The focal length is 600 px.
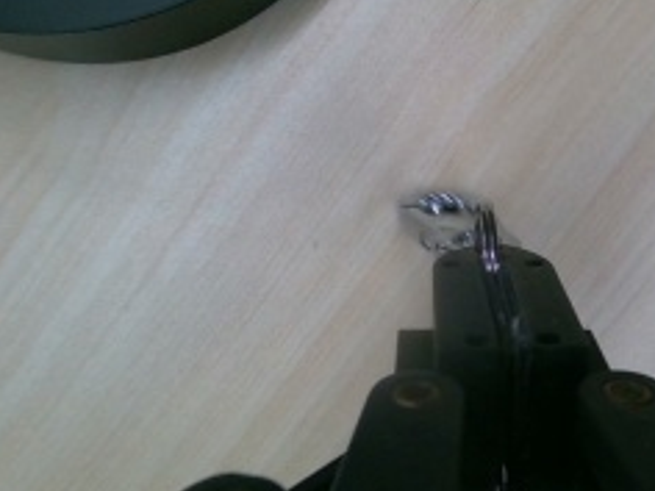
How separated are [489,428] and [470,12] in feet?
0.381

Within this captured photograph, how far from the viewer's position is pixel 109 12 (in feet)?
0.523

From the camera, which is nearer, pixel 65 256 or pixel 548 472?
pixel 548 472

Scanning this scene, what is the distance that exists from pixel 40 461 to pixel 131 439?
2.4 centimetres

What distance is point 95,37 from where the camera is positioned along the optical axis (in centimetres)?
13.6

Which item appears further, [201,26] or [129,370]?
[129,370]

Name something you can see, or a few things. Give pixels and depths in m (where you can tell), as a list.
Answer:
- thin metal key ring (487,231)
- small shiny clasp (437,220): 0.159 m

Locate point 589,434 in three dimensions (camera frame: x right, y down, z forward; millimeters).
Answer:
(30, 22, 65)

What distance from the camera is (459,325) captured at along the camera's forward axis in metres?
0.087

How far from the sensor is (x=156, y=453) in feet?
0.555

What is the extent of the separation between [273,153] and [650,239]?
4.22 inches

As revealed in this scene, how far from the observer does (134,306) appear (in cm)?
16.6

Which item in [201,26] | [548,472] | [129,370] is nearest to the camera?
[548,472]

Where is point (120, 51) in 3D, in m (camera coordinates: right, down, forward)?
(-0.046, -0.045, 0.149)

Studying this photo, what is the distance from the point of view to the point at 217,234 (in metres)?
0.163

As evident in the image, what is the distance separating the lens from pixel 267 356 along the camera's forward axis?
0.166 metres

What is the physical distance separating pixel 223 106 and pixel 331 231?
0.137ft

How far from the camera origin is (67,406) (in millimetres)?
169
